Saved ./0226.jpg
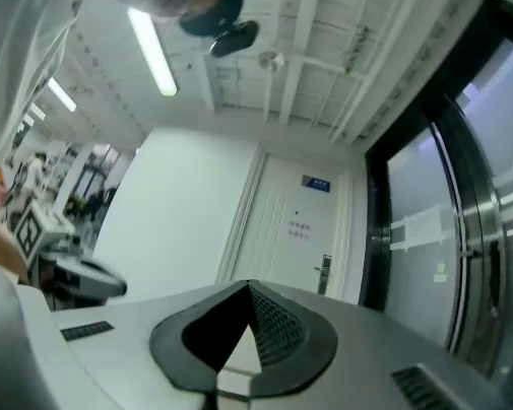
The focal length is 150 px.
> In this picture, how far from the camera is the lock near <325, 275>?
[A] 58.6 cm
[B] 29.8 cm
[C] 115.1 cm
[C] 115.1 cm
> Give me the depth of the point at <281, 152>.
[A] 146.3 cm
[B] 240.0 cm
[A] 146.3 cm
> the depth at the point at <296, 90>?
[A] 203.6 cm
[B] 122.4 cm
[B] 122.4 cm
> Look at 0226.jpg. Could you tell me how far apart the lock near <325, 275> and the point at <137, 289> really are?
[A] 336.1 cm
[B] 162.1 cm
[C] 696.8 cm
[B] 162.1 cm
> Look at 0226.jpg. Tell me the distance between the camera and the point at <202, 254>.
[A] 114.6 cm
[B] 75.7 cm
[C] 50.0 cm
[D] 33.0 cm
[A] 114.6 cm
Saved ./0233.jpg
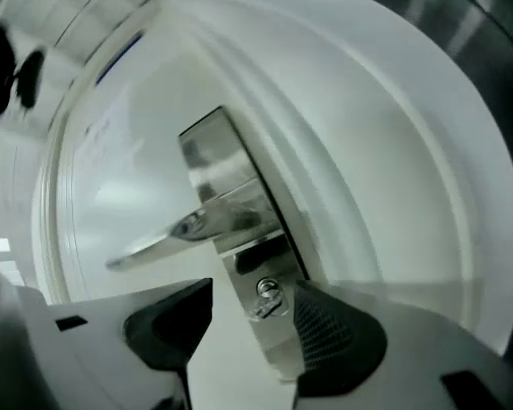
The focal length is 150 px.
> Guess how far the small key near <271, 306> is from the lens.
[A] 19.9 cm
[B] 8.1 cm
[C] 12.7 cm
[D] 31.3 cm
[C] 12.7 cm
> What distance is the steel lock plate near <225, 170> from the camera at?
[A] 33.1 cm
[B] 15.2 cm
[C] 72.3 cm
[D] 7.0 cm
[B] 15.2 cm
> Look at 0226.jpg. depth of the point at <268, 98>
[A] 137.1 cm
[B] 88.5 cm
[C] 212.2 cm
[A] 137.1 cm
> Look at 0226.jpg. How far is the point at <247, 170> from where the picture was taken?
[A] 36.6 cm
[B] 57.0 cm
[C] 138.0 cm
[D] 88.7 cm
[C] 138.0 cm
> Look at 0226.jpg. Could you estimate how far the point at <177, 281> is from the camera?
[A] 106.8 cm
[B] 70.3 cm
[A] 106.8 cm
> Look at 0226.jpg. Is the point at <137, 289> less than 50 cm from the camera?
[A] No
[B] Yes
[A] No
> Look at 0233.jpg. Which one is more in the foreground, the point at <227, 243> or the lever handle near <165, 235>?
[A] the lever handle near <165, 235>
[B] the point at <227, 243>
[A] the lever handle near <165, 235>
